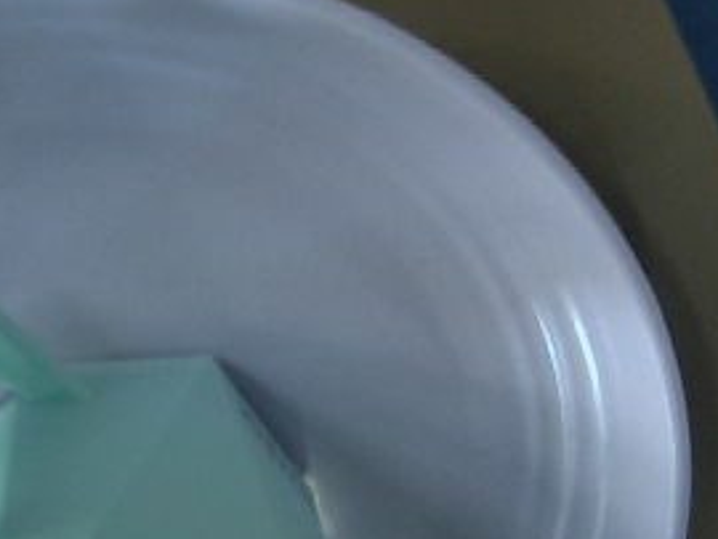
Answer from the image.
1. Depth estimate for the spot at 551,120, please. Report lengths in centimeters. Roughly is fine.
21 centimeters.
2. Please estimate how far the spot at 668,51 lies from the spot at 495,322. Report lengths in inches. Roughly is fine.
2 inches.
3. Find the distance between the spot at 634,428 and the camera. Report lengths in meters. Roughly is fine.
0.21 meters.
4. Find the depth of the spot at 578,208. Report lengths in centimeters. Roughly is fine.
19 centimeters.
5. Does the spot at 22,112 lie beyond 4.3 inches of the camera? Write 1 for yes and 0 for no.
1
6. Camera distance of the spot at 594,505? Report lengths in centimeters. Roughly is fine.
22 centimeters.
